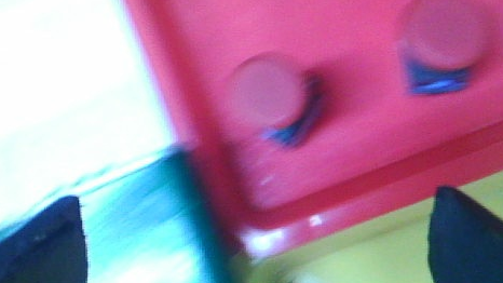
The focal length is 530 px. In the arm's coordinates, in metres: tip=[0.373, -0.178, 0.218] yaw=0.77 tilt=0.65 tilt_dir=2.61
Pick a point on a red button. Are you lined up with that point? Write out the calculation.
Red button: pixel (446, 28)
Where the gripper would land if lowered vertically: (330, 231)
Offset right in the image: about 0.059 m
Offset up in the image: about 0.086 m
Image right, in the arm's axes = (cos(yaw), sin(yaw)) = (cos(0.77), sin(0.77)) = (0.718, 0.696)
Image up, in the arm's axes = (-sin(yaw), cos(yaw)) = (-0.696, 0.718)
Move = offset right * image right + offset up * image up = 0.059 * (0.718, 0.696) + 0.086 * (-0.696, 0.718) = (-0.017, 0.103) m
Goal = tip + move = (0.373, -0.178) + (-0.017, 0.103) = (0.356, -0.075) m
Length of the move = sqrt((-0.017)^2 + 0.103^2) = 0.104 m
Lined up (within 0.02 m)? 0.104 >= 0.02, so no
